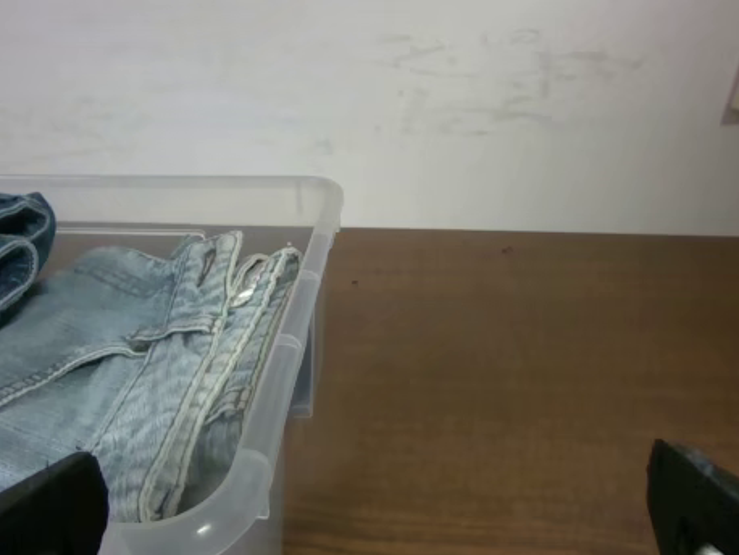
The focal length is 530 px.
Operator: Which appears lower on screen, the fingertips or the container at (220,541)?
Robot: In the picture, the container at (220,541) appears lower than the fingertips.
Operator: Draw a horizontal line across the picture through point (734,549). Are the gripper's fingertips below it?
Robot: No.
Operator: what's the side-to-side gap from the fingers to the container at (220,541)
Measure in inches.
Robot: 1.3 in left or so.
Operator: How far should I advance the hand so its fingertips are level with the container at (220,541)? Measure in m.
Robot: Roughly 0.017 m ahead of the tips.
